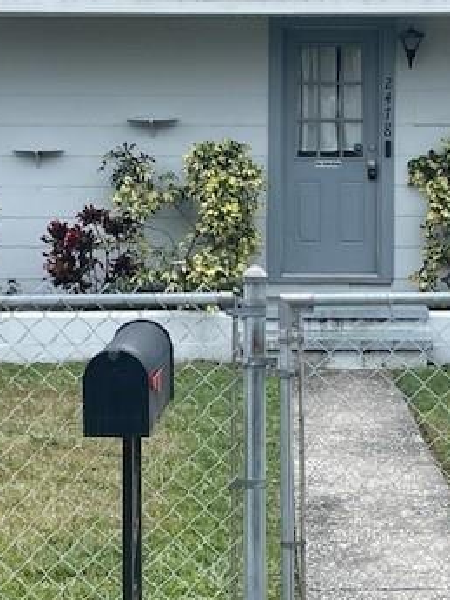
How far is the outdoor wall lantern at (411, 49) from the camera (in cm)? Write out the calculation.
Endpoints: (421, 30), (407, 66)
Physical size: about 29.6 cm
Size in pixels = sqrt((421 - 407)^2 + (66 - 30)^2) = 39 px
Focal length: about 1300 px
Distance = focal length * physical size / size in pixels = 1300 * 29.6 / 39 = 986.7 cm
